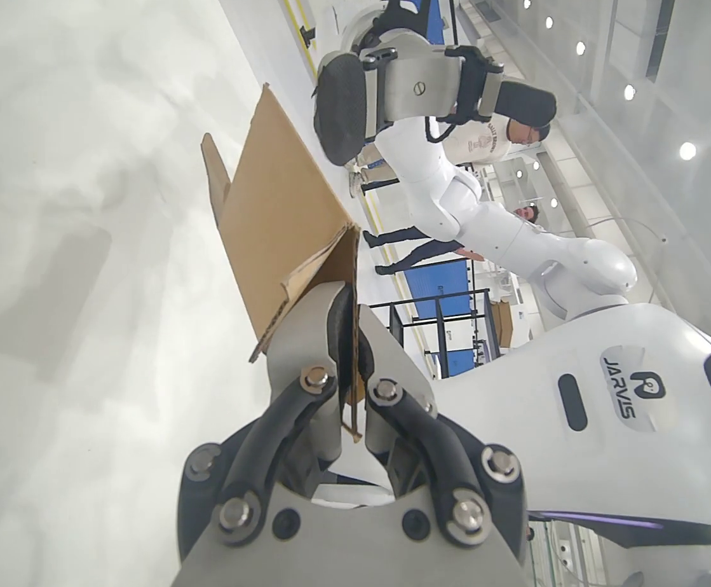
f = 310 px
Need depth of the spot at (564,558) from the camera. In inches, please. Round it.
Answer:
141 inches
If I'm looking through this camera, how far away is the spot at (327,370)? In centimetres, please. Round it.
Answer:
9 centimetres
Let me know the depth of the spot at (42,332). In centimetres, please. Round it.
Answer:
20 centimetres
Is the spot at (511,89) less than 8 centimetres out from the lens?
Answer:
no
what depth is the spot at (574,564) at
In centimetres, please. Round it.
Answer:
352 centimetres
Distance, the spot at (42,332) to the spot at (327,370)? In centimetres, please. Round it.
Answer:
23 centimetres
